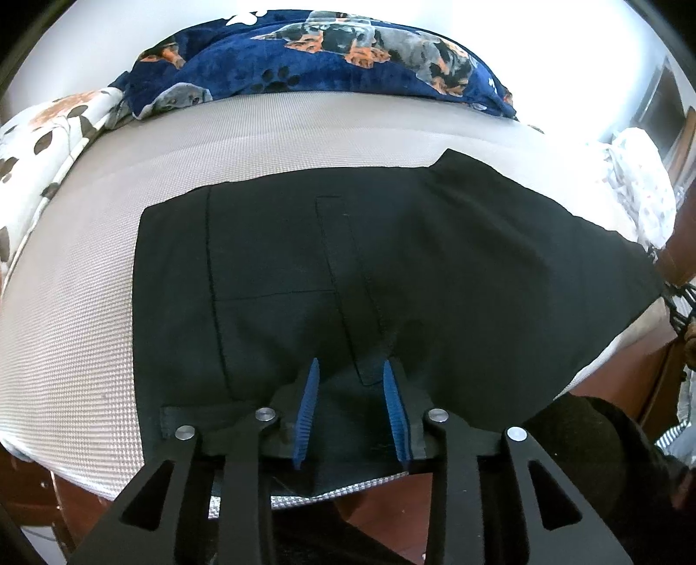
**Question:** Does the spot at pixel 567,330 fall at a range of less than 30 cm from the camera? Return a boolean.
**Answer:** true

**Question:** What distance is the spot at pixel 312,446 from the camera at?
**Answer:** Somewhere near 9.6 cm.

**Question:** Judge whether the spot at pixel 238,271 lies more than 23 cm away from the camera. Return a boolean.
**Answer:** false

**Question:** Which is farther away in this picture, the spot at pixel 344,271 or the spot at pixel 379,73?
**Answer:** I think the spot at pixel 379,73.

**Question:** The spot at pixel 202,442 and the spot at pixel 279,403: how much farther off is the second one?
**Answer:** 2.1 cm, approximately.

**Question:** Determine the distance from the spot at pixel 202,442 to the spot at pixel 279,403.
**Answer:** Around 3.0 cm, point to point.

